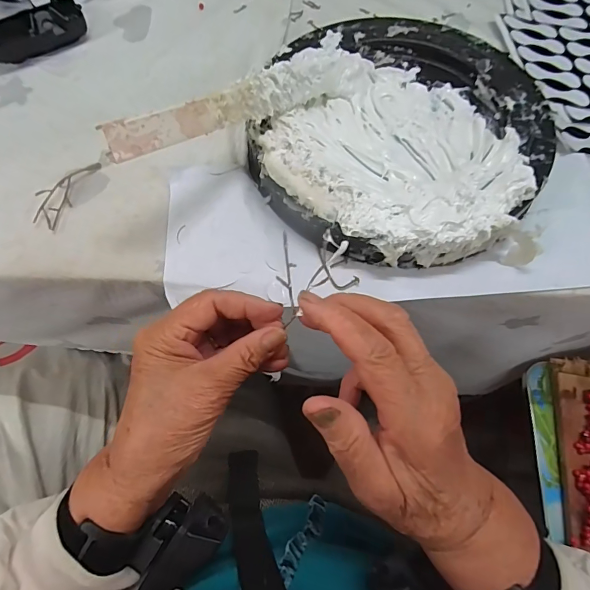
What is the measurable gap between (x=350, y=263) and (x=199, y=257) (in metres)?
0.13

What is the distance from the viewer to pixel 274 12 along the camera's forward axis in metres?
0.47

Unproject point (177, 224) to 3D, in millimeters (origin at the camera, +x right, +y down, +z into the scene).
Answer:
(-107, -64, 349)

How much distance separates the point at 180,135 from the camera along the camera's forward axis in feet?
0.94

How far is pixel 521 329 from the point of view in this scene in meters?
0.42

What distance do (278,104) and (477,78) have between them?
20.9 cm

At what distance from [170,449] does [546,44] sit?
1.929 feet

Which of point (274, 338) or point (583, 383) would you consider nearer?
point (274, 338)

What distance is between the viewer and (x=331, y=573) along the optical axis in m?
0.26

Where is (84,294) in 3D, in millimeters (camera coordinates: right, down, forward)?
(-195, -1, 355)

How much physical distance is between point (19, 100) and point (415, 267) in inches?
17.62

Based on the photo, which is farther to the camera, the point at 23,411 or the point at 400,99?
the point at 23,411

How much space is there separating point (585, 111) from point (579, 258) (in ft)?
0.67

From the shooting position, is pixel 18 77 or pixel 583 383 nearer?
pixel 18 77

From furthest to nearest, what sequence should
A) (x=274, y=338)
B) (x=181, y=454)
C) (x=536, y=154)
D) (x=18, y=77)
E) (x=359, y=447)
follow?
(x=18, y=77) > (x=536, y=154) > (x=274, y=338) > (x=181, y=454) > (x=359, y=447)

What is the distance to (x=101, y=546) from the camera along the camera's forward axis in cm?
20.8

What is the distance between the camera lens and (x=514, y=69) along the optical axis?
37.7 cm

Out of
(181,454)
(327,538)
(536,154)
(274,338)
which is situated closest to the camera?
(181,454)

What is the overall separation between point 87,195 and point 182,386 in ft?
0.81

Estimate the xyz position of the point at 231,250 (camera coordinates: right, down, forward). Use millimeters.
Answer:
(-55, -39, 334)

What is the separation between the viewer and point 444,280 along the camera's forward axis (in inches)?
12.90

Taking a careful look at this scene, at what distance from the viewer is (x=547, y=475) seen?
48.5 cm

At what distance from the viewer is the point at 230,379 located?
0.737 ft
